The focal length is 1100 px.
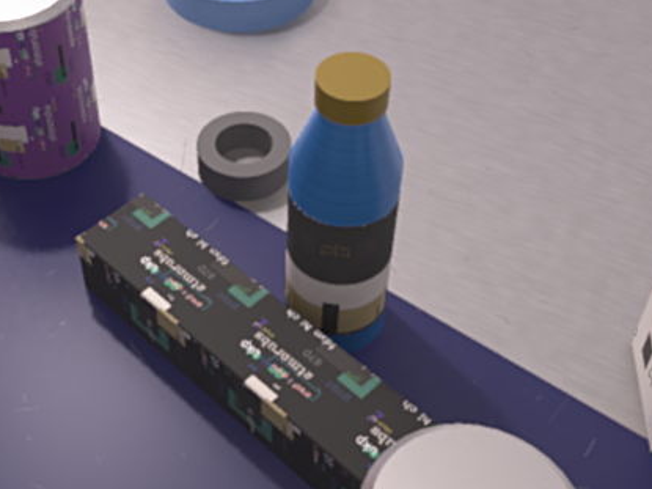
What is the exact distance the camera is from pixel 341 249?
1.570 feet

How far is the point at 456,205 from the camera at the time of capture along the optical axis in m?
0.61

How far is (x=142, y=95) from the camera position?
2.151 feet

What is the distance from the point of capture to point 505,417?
0.52 m

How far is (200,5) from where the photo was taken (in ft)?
2.26

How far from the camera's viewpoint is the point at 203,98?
2.152 feet
